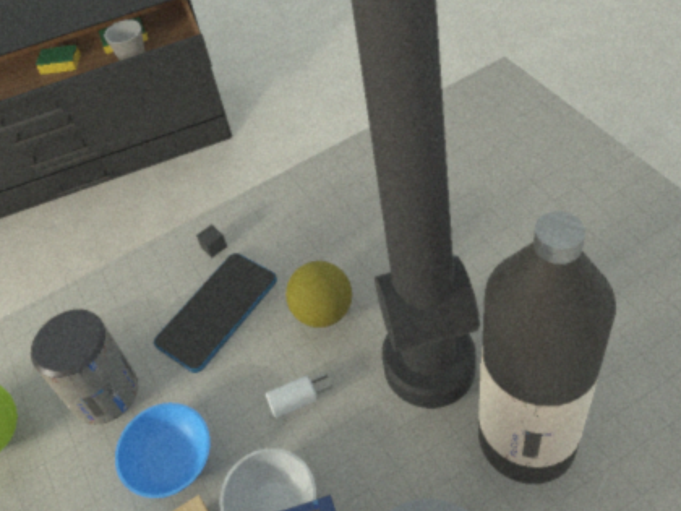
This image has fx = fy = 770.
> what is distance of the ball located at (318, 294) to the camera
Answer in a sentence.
Looking through the camera, the ball located at (318, 294) is about 78.2 cm away.
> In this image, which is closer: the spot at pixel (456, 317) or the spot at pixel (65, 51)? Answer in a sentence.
When the spot at pixel (456, 317) and the spot at pixel (65, 51) are compared by distance to the camera, the closer is the spot at pixel (456, 317).
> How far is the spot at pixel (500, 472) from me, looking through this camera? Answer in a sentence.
The camera is separated from the spot at pixel (500, 472) by 72.3 cm.
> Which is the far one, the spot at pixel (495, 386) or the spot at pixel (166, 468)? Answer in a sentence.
Checking the spot at pixel (495, 386) against the spot at pixel (166, 468), the farther from the camera turns out to be the spot at pixel (166, 468).
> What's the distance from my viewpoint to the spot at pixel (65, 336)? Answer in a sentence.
From the viewpoint of this photo, the spot at pixel (65, 336) is 72.9 cm away.
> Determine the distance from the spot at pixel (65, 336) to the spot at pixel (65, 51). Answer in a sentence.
From the spot at pixel (65, 336) to the spot at pixel (65, 51) it is 126.7 cm.
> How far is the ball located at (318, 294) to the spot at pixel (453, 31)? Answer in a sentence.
The straight-line distance between the ball located at (318, 294) and the spot at pixel (453, 31) is 173.5 cm.
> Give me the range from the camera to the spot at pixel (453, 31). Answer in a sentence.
Measured from the camera, the spot at pixel (453, 31) is 231.7 cm away.
